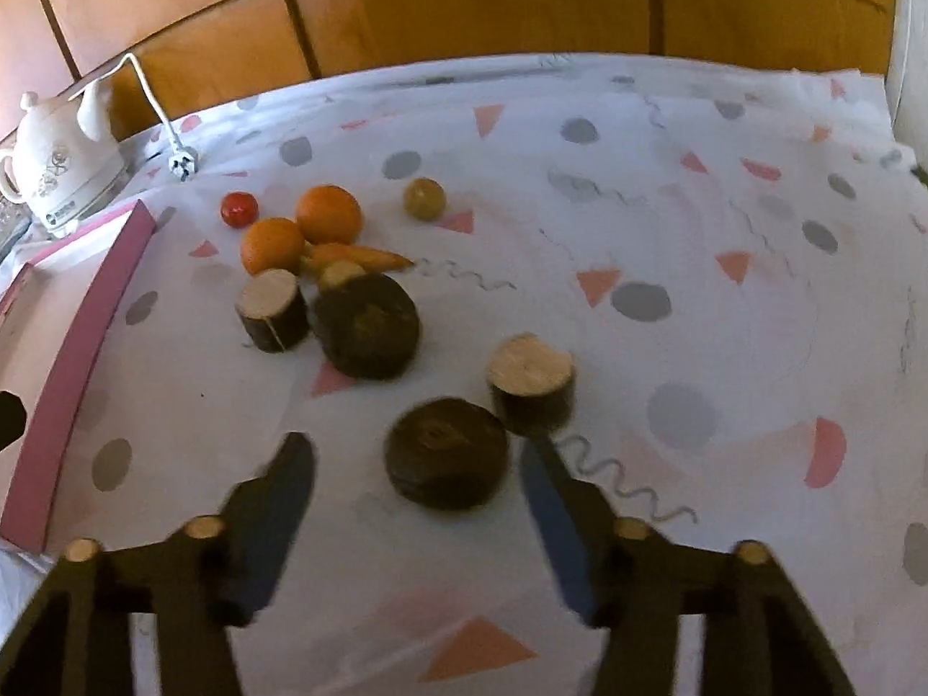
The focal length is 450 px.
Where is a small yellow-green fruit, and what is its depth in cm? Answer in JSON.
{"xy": [424, 198], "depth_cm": 25.7}
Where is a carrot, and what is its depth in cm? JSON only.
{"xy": [358, 258], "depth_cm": 23.7}
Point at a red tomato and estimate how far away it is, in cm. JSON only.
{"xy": [239, 209], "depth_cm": 29.2}
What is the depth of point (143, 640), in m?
0.118
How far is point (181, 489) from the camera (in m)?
0.166
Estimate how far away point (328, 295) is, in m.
0.191
